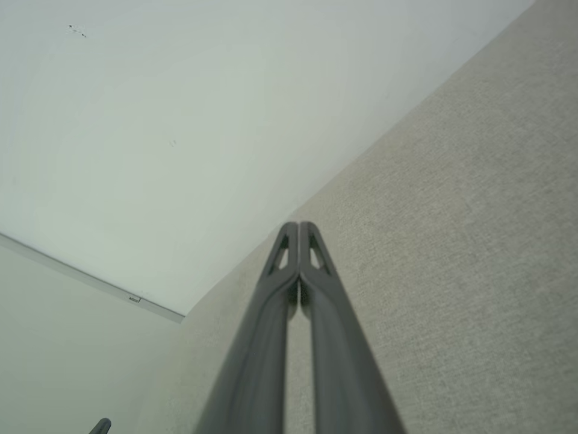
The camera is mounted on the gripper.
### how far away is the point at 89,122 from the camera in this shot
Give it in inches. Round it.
about 26 in

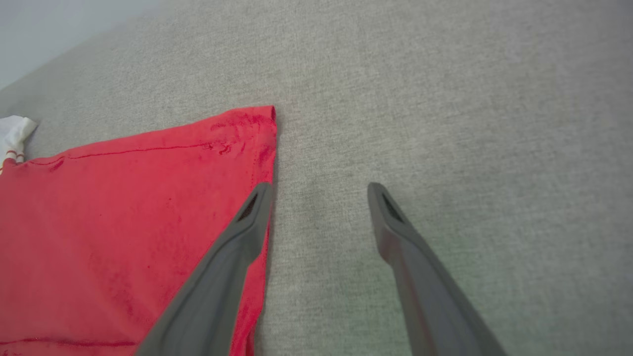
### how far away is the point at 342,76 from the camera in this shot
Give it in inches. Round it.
about 6 in

